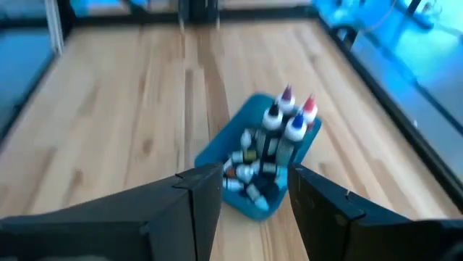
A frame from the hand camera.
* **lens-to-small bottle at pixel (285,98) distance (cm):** 34.7
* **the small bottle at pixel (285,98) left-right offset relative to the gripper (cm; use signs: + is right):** +6.1
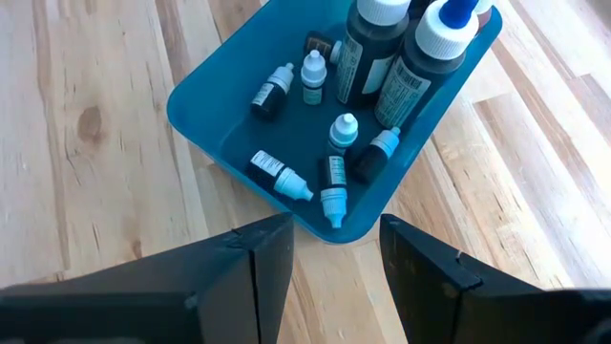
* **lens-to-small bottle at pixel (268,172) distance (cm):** 20.0
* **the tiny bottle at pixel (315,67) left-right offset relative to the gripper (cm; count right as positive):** -0.8
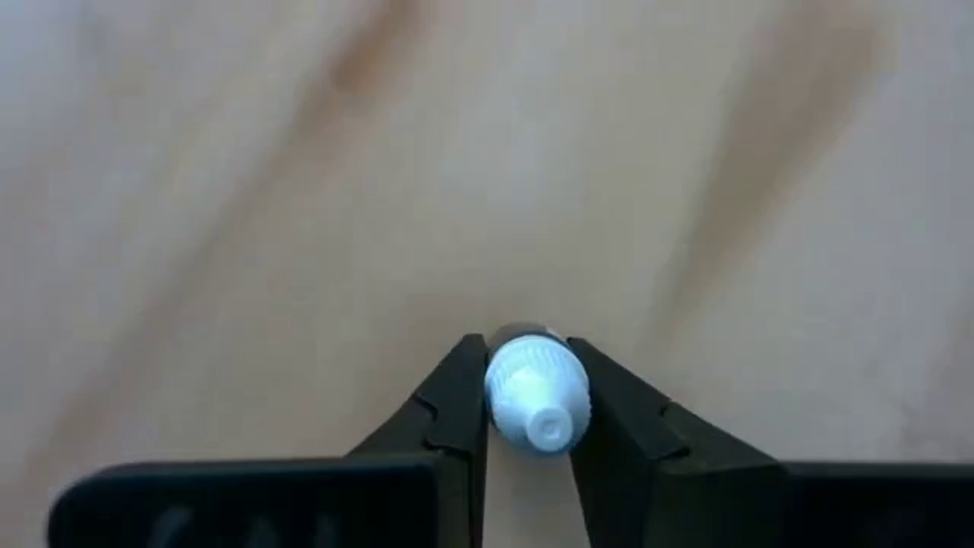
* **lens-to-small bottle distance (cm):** 7.9
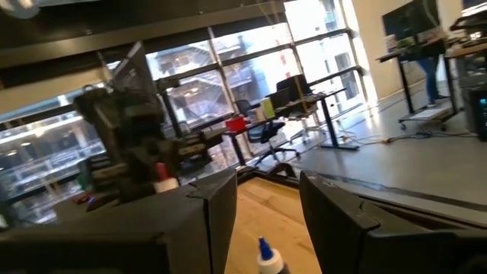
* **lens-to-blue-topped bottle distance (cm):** 26.7
